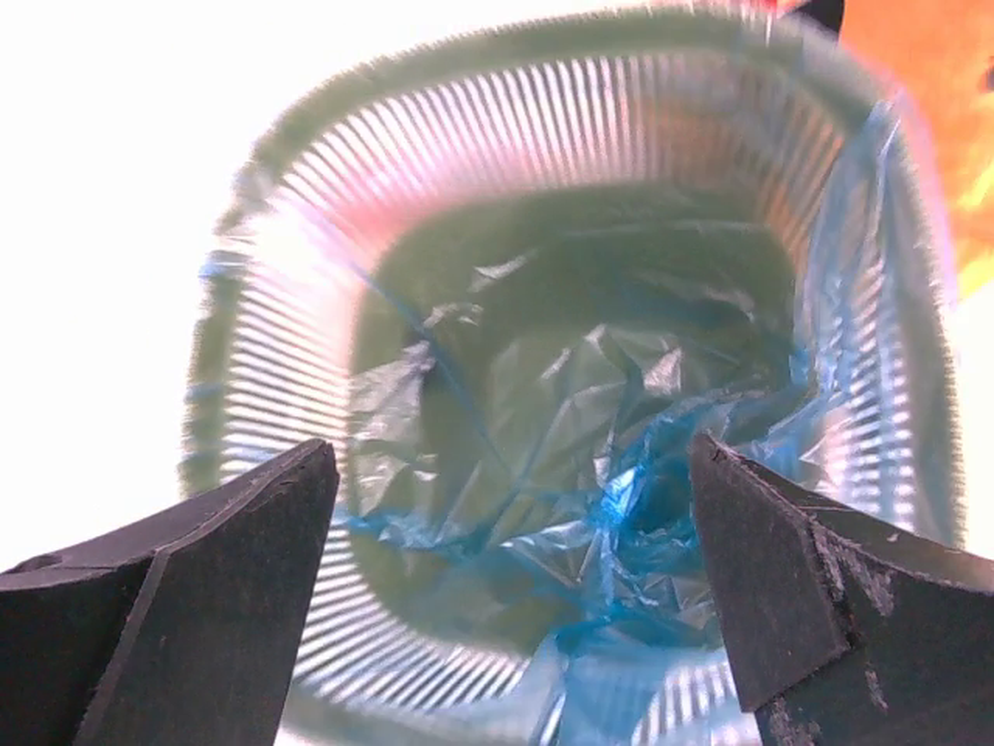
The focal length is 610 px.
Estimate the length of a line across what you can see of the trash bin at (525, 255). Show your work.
Actual span ≈ 25.6 cm
Edge pixels: (190, 395), (950, 363)
Apparent span = √((950 - 190)² + (395 - 363)²) = 761 px
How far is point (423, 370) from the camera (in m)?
0.316
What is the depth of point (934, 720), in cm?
6.5
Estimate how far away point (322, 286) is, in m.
0.271
